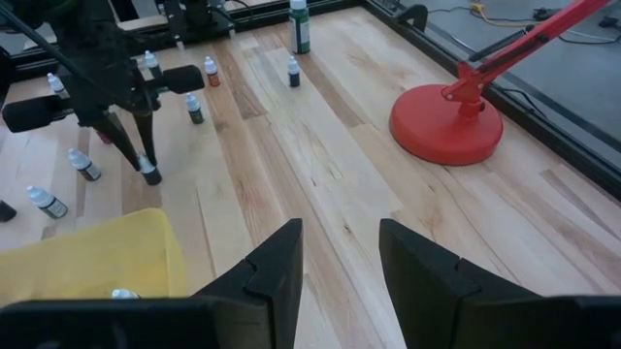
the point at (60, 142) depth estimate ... 18.2 inches
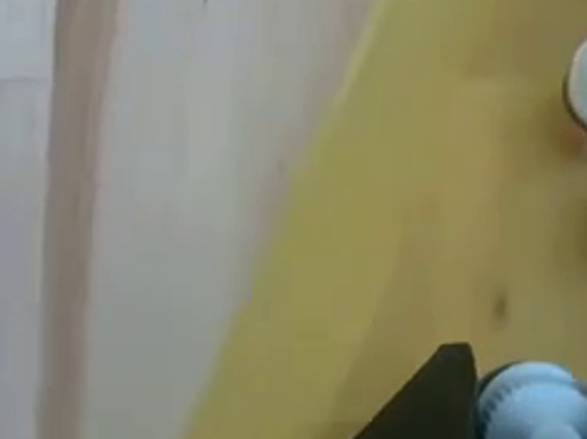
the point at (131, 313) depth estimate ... 7.3 inches
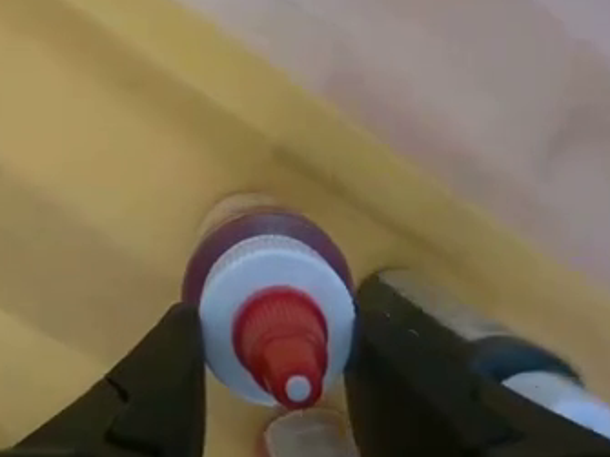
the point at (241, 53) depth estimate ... 7.3 inches
